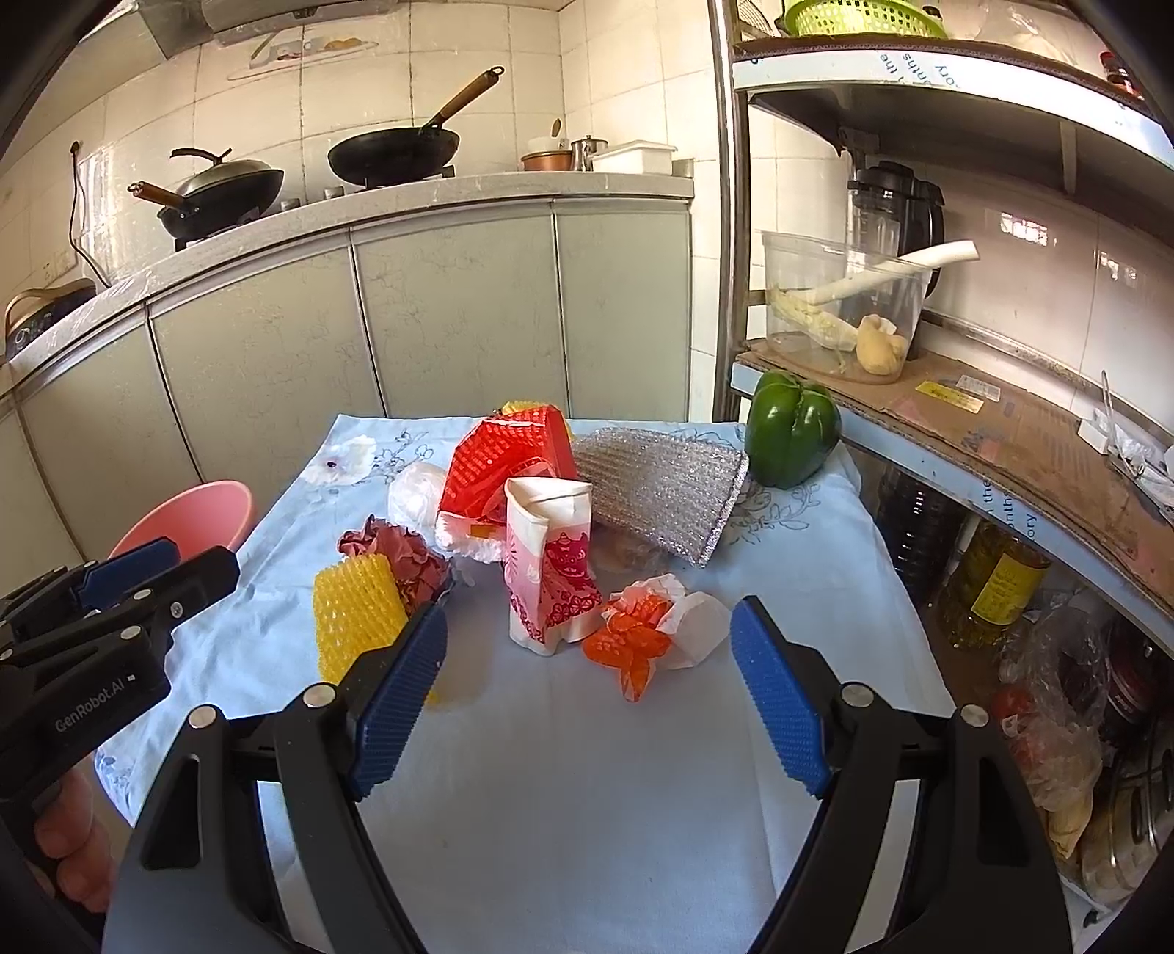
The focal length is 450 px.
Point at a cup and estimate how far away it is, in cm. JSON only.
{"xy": [551, 566], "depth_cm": 22.5}
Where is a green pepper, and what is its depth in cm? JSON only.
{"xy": [793, 430], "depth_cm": 30.6}
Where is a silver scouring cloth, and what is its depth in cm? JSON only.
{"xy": [661, 489], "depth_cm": 27.8}
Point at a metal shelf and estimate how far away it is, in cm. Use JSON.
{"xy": [935, 467], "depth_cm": 34.4}
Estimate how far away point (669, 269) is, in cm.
98.4
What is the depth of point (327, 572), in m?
0.203
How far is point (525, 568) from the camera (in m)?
0.214
